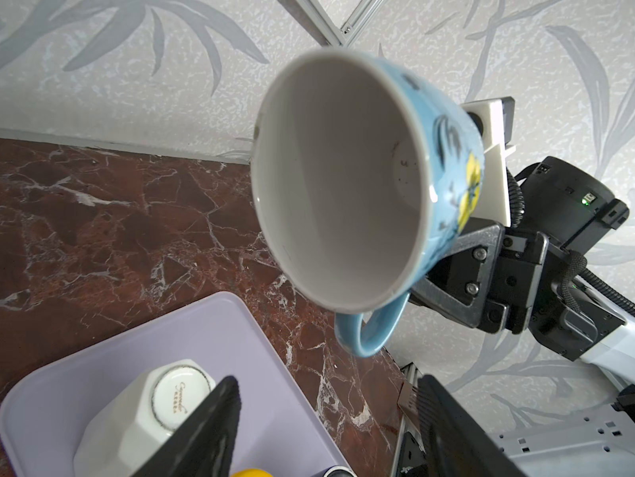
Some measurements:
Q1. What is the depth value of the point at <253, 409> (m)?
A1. 0.368m

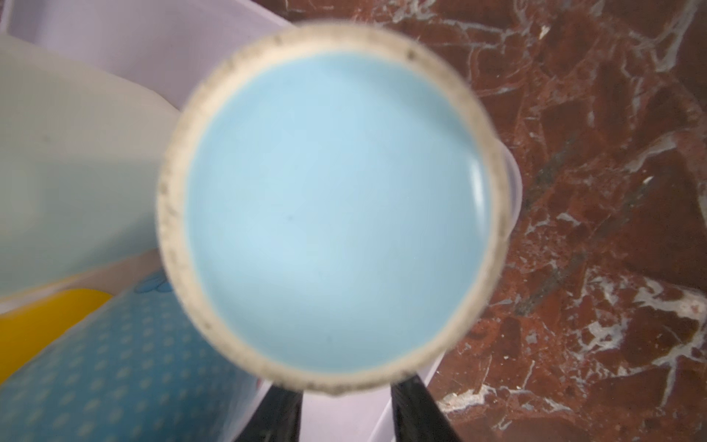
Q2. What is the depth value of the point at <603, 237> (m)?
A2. 0.151m

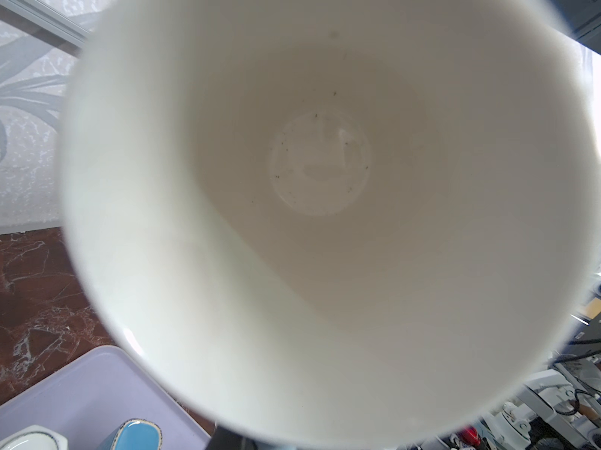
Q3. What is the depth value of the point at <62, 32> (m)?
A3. 0.379m

